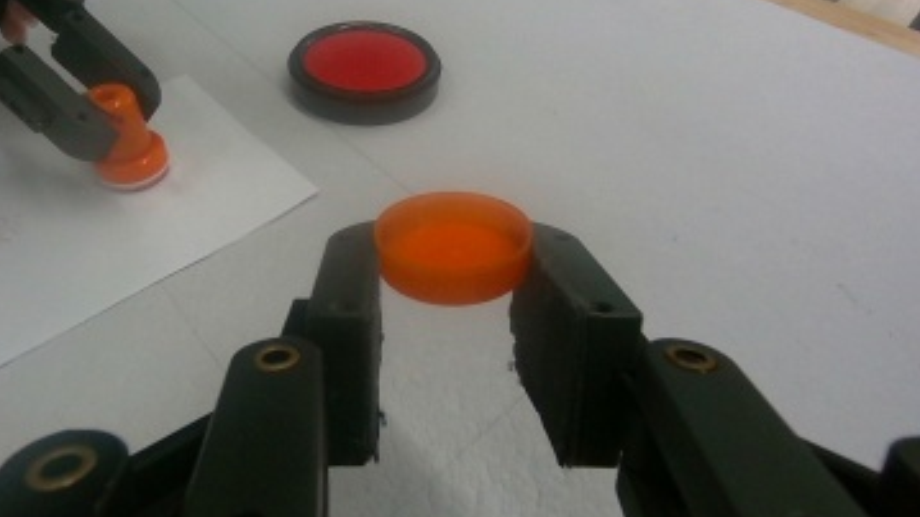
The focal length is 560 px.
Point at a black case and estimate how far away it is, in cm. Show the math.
Location: (365, 70)
Opposite edges: (290, 72), (439, 72)
Apparent span = 439 - 290 = 149 px
Real span: about 6.5 cm
Distance from the camera = focal length * real span / apparent span = 560 * 6.5 / 149 = 24.4 cm
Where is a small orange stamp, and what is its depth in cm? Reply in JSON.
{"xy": [129, 134], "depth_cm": 19.1}
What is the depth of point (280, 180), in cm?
21.3
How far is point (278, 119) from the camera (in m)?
0.239
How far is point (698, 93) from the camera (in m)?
0.270
